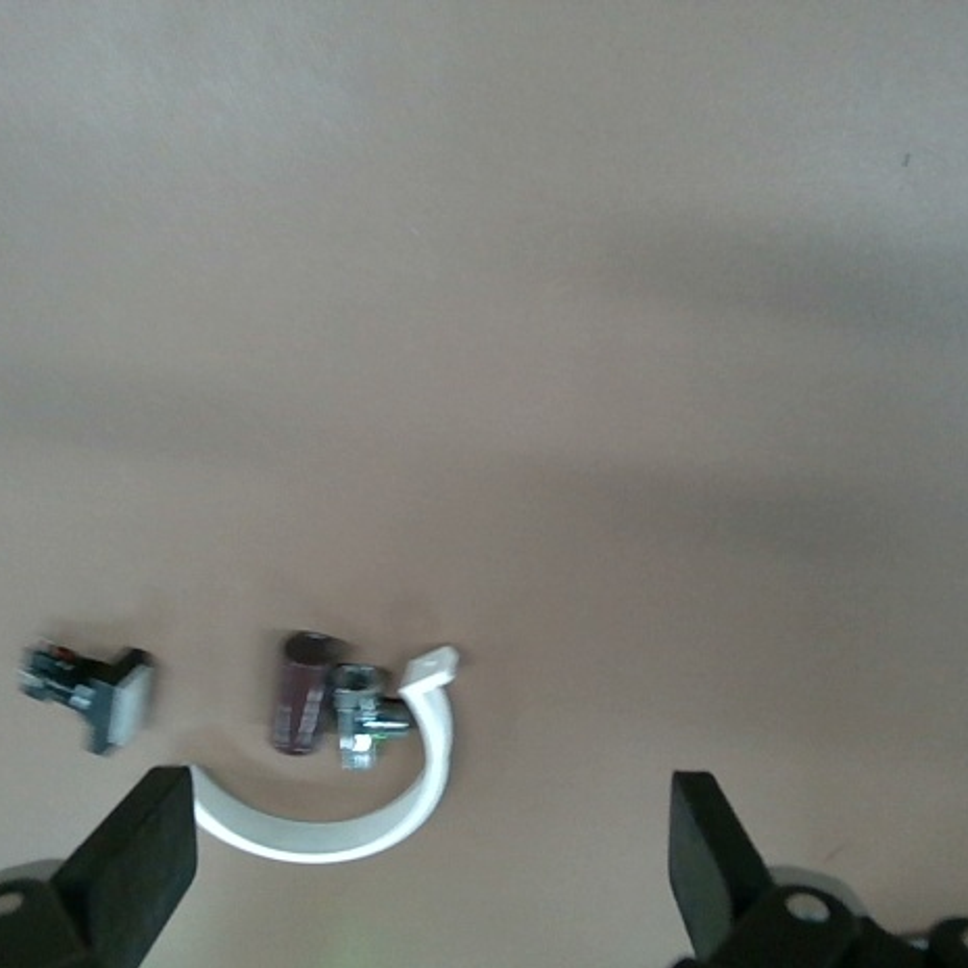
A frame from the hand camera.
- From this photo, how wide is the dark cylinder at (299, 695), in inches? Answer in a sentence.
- Width-wise, the dark cylinder at (299, 695) comes in at 1.1 inches.
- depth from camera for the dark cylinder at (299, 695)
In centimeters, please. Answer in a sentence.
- The z-distance from the camera to the dark cylinder at (299, 695) is 41.2 centimeters.
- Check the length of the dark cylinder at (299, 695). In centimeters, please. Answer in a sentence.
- Tip to tip, the dark cylinder at (299, 695) measures about 6.5 centimeters.
